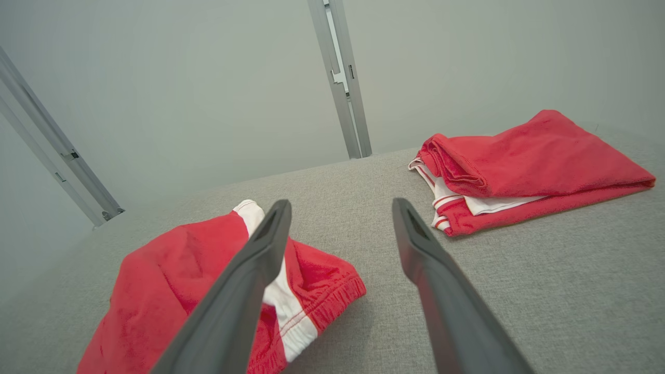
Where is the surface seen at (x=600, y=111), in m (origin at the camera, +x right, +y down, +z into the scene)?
(0.727, -0.199, 0.660)

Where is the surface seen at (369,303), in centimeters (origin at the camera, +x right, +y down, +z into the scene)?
(3.2, 10.2, 22.1)

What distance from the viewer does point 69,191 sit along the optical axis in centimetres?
83.2

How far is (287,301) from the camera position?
0.164 m

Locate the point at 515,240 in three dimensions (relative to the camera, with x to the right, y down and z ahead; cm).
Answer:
(17.0, 5.1, 23.4)

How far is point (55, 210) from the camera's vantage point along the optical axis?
777mm

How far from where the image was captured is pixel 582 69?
618mm

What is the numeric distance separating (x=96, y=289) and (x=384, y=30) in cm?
75.5

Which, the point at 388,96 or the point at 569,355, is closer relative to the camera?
the point at 569,355

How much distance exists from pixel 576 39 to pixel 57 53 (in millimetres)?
1432

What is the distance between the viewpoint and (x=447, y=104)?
700 mm

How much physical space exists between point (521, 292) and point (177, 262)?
28.2 centimetres

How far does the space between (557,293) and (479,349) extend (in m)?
0.196

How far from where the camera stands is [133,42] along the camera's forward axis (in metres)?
0.698

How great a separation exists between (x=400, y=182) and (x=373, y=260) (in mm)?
147

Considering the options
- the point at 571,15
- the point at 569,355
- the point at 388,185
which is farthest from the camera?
the point at 571,15

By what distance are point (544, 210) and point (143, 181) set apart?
1140 millimetres

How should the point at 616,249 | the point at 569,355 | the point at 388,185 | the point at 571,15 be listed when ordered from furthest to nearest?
1. the point at 571,15
2. the point at 388,185
3. the point at 616,249
4. the point at 569,355

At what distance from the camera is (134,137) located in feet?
2.783

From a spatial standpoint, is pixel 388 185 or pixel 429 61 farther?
pixel 429 61

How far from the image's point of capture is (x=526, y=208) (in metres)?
0.252

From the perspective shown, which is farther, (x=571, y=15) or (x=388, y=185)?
(x=571, y=15)

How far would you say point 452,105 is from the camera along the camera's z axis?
699 mm
